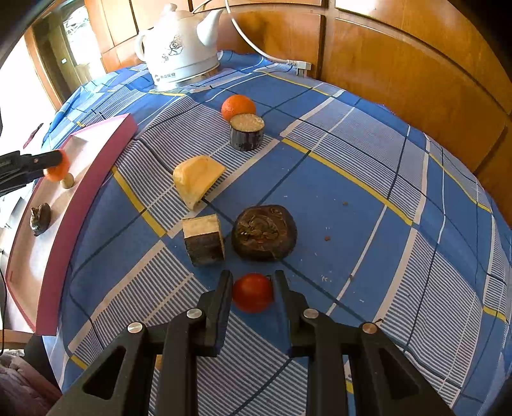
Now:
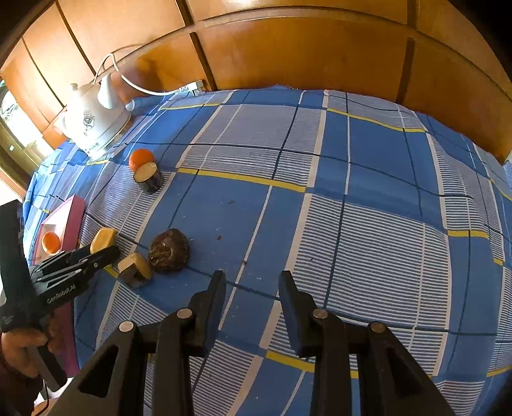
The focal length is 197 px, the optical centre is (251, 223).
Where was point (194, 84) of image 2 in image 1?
[304, 63]
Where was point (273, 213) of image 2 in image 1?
[385, 235]
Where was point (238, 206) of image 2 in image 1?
[353, 212]
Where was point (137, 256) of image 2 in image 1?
[218, 222]
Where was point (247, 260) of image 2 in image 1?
[354, 276]
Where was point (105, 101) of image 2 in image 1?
[203, 35]
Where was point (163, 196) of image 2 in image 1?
[259, 161]
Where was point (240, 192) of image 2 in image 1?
[356, 198]
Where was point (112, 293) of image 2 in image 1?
[146, 255]
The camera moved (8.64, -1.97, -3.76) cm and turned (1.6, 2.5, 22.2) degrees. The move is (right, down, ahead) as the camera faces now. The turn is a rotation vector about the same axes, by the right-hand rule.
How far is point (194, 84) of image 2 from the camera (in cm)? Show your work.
In image 1: (304, 63)
Lens distortion: too large to triangulate
Depth ≈ 32.3 cm
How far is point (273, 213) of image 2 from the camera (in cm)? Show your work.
In image 1: (385, 235)
Lens distortion: too large to triangulate
Depth ≈ 18.7 cm
